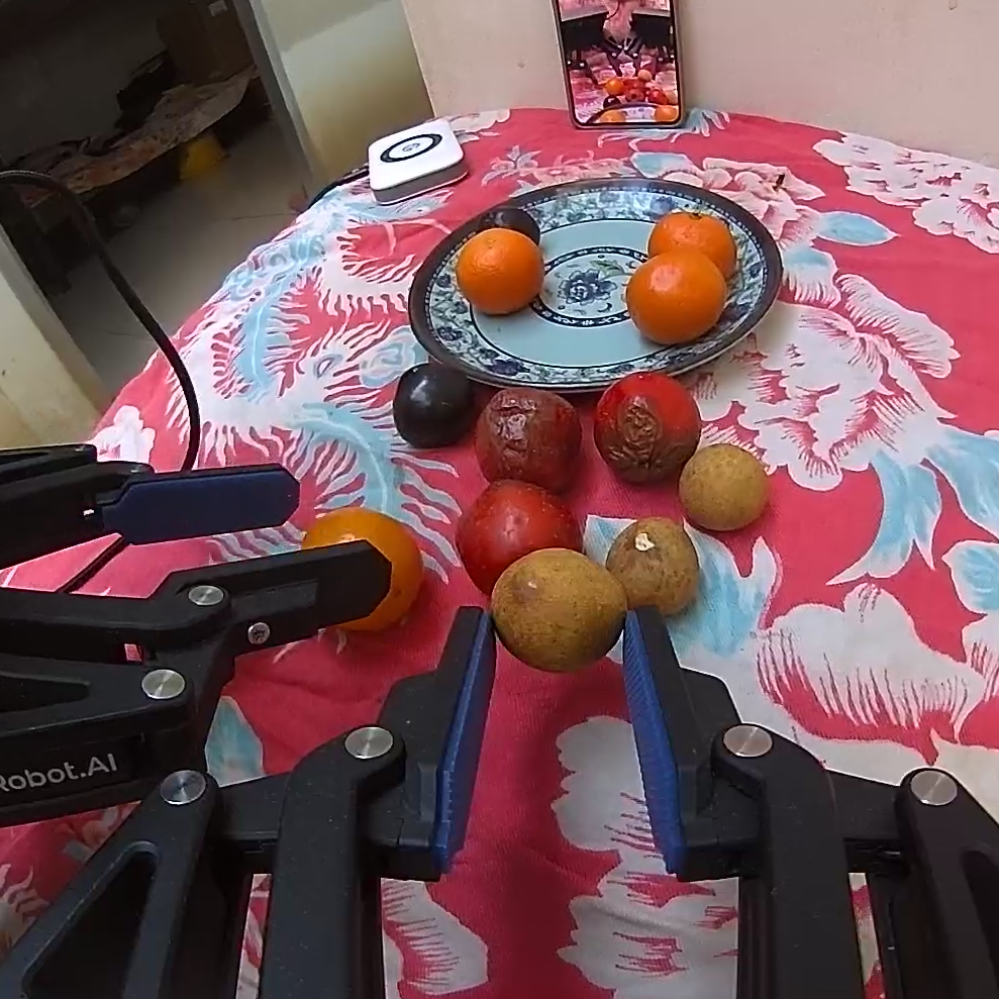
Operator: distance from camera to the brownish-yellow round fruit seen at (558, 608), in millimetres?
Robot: The brownish-yellow round fruit seen at (558, 608) sits about 113 millimetres away.
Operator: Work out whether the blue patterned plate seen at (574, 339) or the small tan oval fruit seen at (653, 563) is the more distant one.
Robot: The blue patterned plate is farther.
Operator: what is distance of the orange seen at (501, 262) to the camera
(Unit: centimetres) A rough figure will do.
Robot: 22 centimetres.
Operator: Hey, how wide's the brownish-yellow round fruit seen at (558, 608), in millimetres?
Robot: About 25 millimetres.
